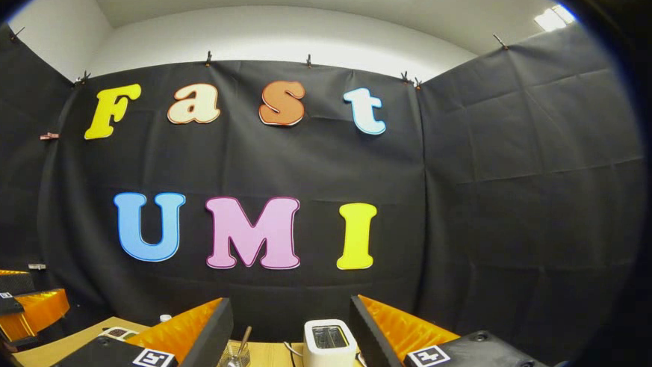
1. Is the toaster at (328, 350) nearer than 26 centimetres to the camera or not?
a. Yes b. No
b
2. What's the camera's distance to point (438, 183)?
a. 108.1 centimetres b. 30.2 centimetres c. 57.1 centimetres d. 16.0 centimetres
a
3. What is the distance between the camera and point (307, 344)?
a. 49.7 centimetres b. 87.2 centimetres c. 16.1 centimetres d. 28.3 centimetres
a
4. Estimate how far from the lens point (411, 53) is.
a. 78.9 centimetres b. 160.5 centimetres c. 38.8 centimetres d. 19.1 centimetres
b
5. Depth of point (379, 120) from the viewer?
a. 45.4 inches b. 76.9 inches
a
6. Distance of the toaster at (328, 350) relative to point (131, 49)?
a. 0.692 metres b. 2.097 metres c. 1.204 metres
b
